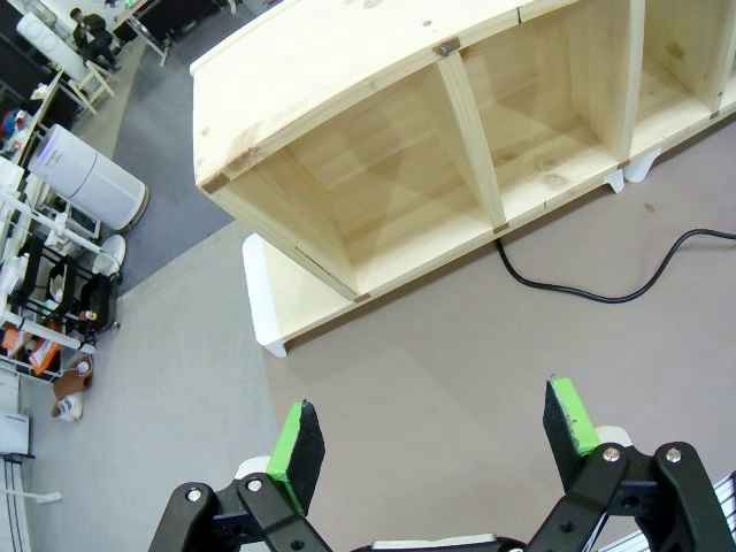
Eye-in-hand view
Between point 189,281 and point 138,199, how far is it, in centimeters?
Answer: 90.5 centimeters
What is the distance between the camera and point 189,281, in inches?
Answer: 78.7 inches
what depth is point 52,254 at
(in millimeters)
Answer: 2050 millimeters
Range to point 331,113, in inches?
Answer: 10.4 inches
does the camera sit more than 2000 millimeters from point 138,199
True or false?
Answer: true
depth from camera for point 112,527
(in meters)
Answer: 1.631 meters
